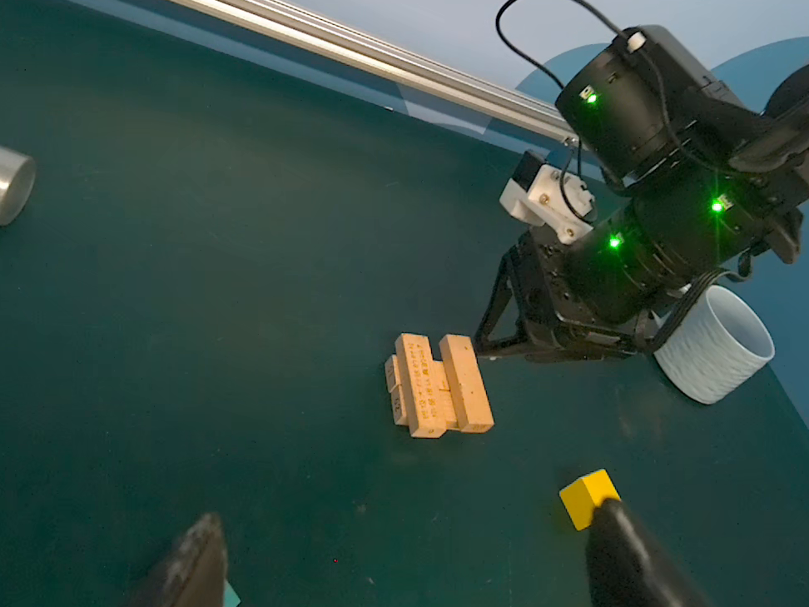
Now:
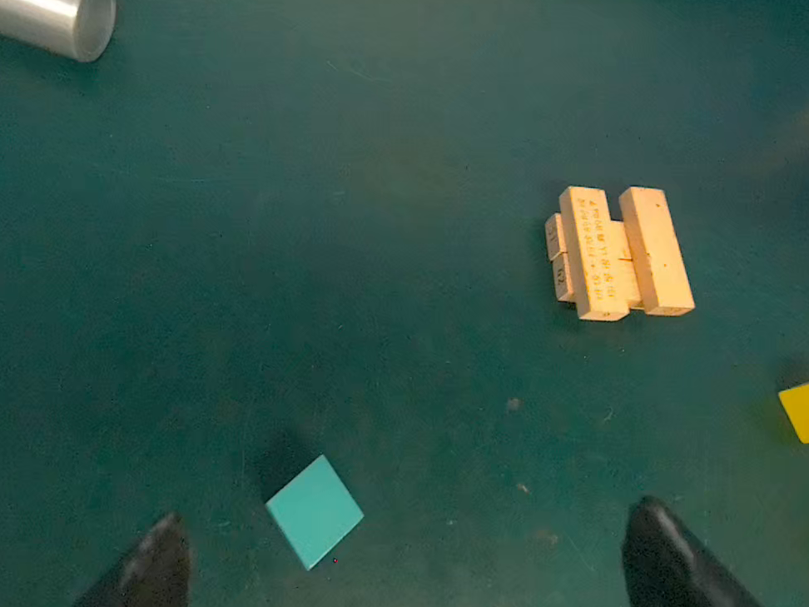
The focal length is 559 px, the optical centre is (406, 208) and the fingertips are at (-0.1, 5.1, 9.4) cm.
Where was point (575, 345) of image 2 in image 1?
[407, 461]
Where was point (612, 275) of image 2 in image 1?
[434, 400]
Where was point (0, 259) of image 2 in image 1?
out of view
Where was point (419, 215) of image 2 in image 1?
[283, 357]
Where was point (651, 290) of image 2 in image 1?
[463, 412]
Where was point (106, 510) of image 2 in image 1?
out of view
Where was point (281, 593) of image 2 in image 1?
out of view
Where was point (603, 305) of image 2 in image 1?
[428, 424]
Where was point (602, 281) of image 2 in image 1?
[427, 404]
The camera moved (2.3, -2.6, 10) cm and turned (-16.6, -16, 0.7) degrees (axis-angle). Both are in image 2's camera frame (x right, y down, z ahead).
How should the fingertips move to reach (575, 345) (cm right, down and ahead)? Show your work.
Match in image 1: (407, 461)
Lens distortion: small, but non-square pixels can throw off triangulation
Estimated depth ≈ 32.9 cm
Right of the camera ≈ 9.9 cm
Down from the camera ≈ 7.5 cm
Offset = (right, down, depth) - fingertips = (9.9, 7.5, 32.9) - (-0.1, 5.1, 9.4) = (10.0, 2.4, 23.5) cm
Between the fingers? no
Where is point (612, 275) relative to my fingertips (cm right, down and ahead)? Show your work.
Match in image 1: (434, 400)
Lens distortion: small, but non-square pixels can throw off triangulation
Estimated depth ≈ 32.5 cm
Right of the camera ≈ 12.0 cm
Down from the camera ≈ 3.6 cm
Offset = (right, down, depth) - fingertips = (12.0, 3.6, 32.5) - (-0.1, 5.1, 9.4) = (12.1, -1.5, 23.1) cm
Between the fingers? no
